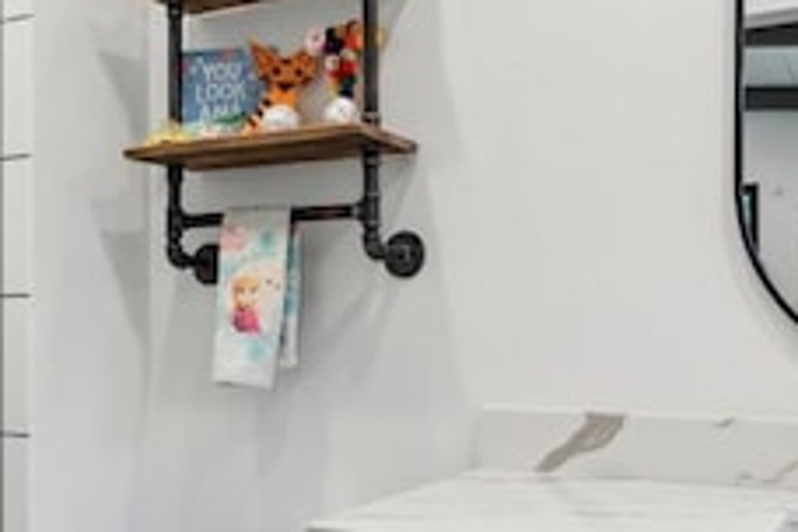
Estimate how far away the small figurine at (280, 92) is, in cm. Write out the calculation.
Opposite edges: (269, 45), (269, 129)
True span ≈ 15.5 cm
Apparent span = 129 - 45 = 84 px
Focal length ≈ 1010 px
Distance = focal length · true span / apparent span = 1010 · 15.5 / 84 = 186.4 cm
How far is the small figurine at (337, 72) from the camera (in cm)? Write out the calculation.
Opposite edges: (331, 24), (351, 122)
True span ≈ 18.0 cm
Apparent span = √((351 - 331)² + (122 - 24)²) = 100 px
Distance = focal length · true span / apparent span = 1010 · 18.0 / 100 = 181.8 cm
